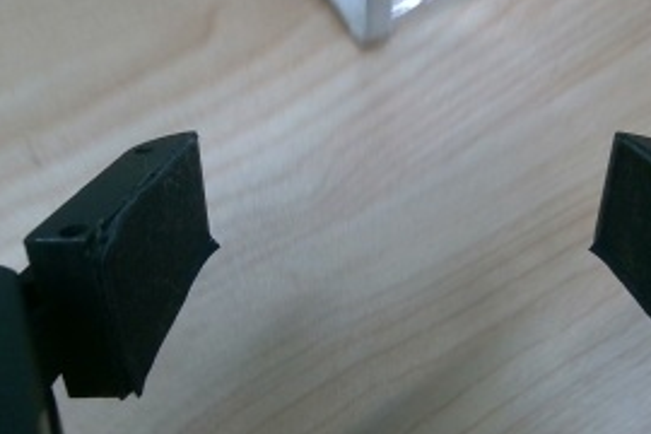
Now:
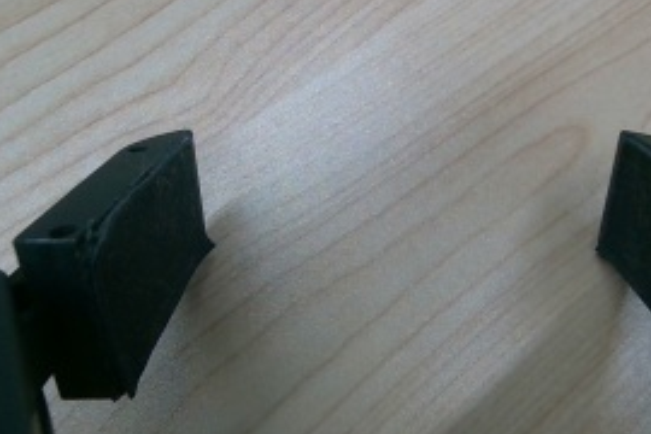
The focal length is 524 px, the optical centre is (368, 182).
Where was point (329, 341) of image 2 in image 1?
[397, 425]
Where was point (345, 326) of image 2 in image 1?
[412, 414]
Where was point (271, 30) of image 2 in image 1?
[372, 139]
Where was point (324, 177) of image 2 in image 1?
[405, 279]
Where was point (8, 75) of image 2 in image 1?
hidden
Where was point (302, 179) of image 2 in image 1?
[387, 279]
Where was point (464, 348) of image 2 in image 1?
out of view
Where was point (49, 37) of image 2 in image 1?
[187, 120]
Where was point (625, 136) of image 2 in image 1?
on the gripper
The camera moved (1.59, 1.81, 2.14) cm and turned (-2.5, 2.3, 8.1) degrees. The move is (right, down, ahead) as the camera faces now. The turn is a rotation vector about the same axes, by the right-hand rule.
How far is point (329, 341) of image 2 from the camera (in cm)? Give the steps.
Same point in image 1: (397, 425)
Lens distortion: small
Corrected for the turn = (397, 425) rotated by (2.5, -2.3, -8.1) degrees = (407, 392)
Shift in x = 407 - 329 = 78 px
Pixels from centre = 407 - 368 = 39 px
Depth = (focal length × move right - pixels from centre × move ahead) / shift = (524 × 1.59 - 39 × 2.14) / 78 = (833.16 - 83.46) / 78 = 749.7 / 78 = 9.6 cm
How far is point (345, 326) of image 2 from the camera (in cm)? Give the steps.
Same point in image 1: (412, 414)
Lens distortion: small
Corrected for the turn = (412, 414) rotated by (2.5, -2.3, -8.1) degrees = (420, 380)
Shift in x = 420 - 345 = 75 px
Pixels from centre = 420 - 368 = 52 px
Depth = (focal length × move right - pixels from centre × move ahead) / shift = (524 × 1.59 - 52 × 2.14) / 75 = (833.16 - 111.28) / 75 = 721.88 / 75 = 9.6 cm
